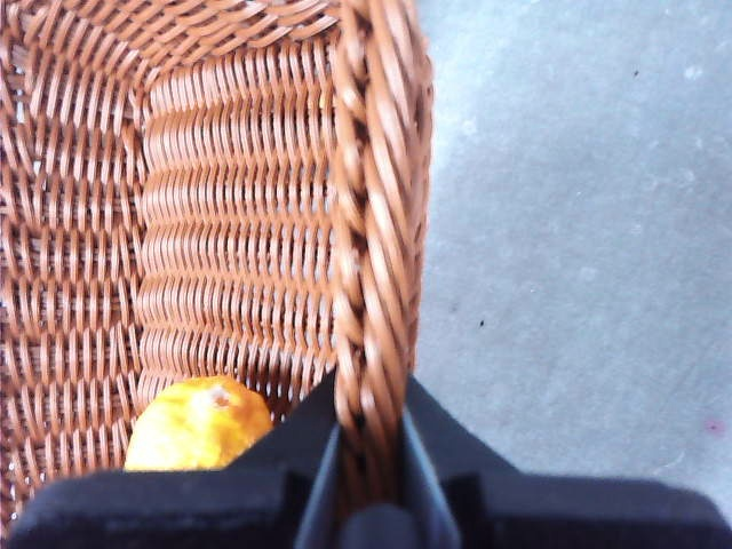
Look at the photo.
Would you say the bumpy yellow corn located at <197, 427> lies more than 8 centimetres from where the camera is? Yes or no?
yes
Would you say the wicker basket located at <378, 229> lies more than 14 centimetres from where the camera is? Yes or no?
no
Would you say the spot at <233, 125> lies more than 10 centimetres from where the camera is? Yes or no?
yes
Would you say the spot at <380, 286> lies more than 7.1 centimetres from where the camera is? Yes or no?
yes
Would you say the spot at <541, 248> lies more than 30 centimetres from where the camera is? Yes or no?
yes
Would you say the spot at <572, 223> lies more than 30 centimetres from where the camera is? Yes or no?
yes
